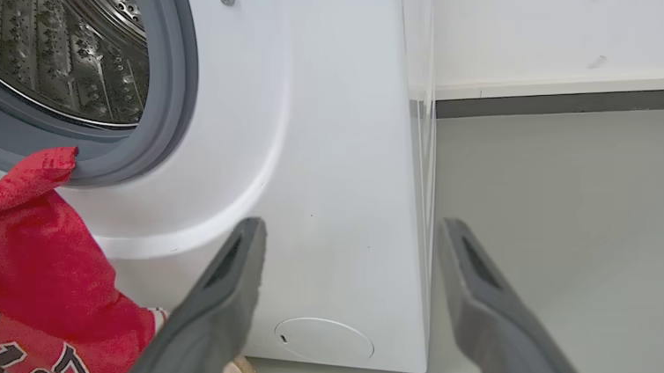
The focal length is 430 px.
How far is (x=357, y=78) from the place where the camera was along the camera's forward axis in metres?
0.259

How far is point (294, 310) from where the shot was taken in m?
0.454

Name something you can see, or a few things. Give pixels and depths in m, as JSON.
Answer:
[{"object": "dark skirting", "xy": [619, 99], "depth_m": 0.833}]

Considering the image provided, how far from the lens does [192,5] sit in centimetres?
27.1

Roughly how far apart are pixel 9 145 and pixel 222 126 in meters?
0.235

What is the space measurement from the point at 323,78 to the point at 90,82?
0.526m

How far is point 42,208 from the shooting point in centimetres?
33.3

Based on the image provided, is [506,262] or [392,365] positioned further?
[506,262]

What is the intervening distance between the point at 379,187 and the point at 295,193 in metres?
0.066

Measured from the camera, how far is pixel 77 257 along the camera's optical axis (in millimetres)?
348

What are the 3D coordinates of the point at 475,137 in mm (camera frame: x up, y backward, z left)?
(101, -883, -291)

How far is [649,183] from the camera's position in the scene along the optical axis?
2.289 feet

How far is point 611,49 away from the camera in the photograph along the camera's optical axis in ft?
2.572

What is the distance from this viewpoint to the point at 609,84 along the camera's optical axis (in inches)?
32.03

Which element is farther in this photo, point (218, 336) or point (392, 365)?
point (392, 365)

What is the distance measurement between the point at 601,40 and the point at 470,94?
24.7cm

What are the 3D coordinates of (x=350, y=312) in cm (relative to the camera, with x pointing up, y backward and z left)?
(-12.8, -43.5, -1.9)

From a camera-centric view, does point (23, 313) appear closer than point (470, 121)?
Yes
